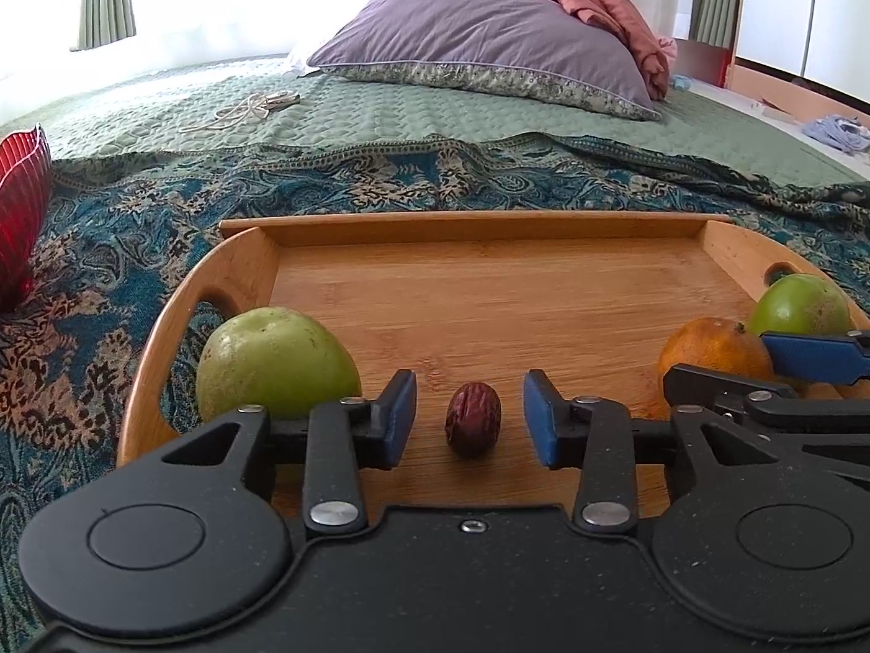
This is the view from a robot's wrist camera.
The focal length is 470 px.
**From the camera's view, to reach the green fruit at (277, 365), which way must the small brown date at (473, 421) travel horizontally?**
left

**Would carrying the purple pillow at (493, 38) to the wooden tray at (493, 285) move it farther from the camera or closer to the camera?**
closer

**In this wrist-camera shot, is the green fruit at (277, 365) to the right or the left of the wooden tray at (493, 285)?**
left

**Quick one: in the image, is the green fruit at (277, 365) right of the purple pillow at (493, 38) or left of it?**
left

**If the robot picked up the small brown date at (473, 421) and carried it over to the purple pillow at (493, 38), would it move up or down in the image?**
up

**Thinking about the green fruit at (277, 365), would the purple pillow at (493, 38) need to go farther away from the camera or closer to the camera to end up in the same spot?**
closer

